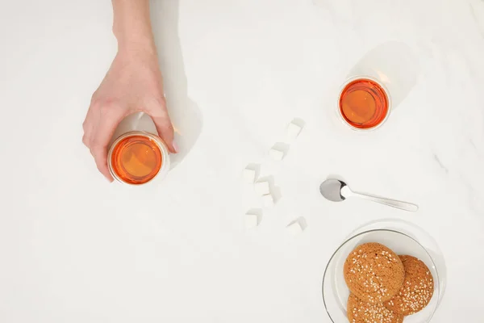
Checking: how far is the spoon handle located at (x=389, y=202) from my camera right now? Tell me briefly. Around 85.9 centimetres.
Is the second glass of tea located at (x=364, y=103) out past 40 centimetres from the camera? yes
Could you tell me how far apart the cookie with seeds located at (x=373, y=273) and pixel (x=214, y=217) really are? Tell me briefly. Roughly 21.8 centimetres in a straight line.
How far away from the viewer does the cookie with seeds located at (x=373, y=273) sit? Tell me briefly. Estimated at 81.7 centimetres.
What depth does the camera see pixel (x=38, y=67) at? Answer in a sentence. Its depth is about 87.7 centimetres.
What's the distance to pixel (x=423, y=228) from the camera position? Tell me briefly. 86.9 centimetres, roughly.
